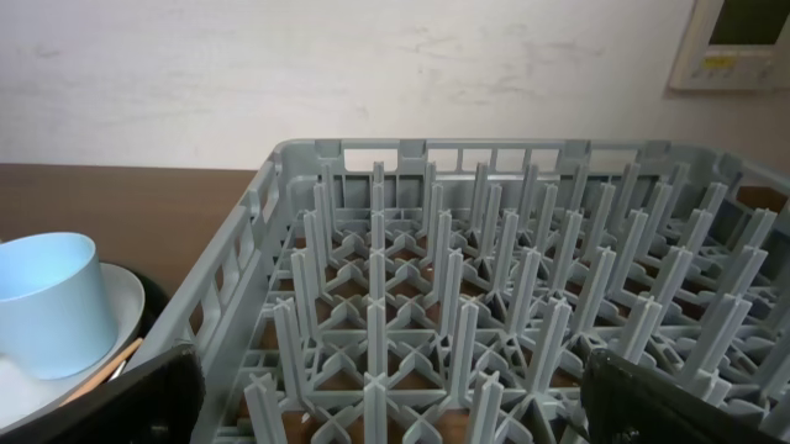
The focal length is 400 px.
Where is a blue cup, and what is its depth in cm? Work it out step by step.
Position in the image: (58, 326)
Edge pixels: (58, 233), (58, 378)
Span in pixels = 378 - 233 = 145 px
Physical span ≈ 10.1 cm
Depth = focal length × physical span / span in pixels = 400 × 10.1 / 145 = 27.9 cm
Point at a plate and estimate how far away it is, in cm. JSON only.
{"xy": [31, 398], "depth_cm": 27.0}
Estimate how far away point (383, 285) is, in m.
0.333
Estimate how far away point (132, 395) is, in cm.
7.0
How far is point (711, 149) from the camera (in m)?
0.462
